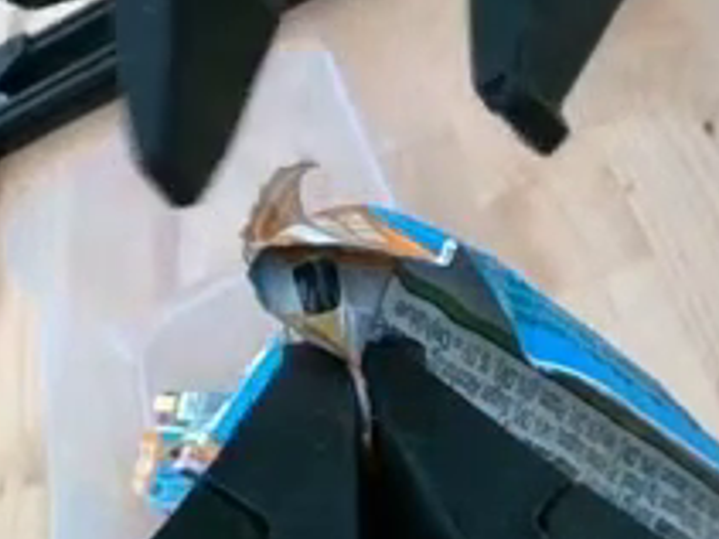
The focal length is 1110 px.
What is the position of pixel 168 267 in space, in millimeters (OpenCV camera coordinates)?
(-82, -1, 467)

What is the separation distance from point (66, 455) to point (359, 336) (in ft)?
1.13

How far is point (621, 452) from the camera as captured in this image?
0.12 meters

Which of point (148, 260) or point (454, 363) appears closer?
point (454, 363)

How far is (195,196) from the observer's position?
0.14m

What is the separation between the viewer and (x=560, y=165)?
405 mm

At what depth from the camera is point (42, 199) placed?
0.54m

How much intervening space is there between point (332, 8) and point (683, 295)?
9.67 inches

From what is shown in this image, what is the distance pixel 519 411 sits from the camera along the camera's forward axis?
11.7 centimetres

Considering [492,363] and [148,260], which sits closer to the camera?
[492,363]

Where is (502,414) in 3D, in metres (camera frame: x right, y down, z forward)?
(0.014, 0.014, 0.115)

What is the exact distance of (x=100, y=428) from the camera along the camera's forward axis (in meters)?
0.43

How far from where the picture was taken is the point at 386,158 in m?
0.45

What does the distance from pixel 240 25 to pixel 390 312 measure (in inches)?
2.87

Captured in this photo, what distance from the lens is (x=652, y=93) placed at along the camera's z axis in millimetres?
408

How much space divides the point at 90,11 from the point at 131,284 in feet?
0.69

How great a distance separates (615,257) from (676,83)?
77 millimetres

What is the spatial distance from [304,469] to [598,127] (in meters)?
0.35

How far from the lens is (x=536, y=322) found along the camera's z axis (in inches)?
4.85

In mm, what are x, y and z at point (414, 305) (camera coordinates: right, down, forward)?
(5, 3, 111)
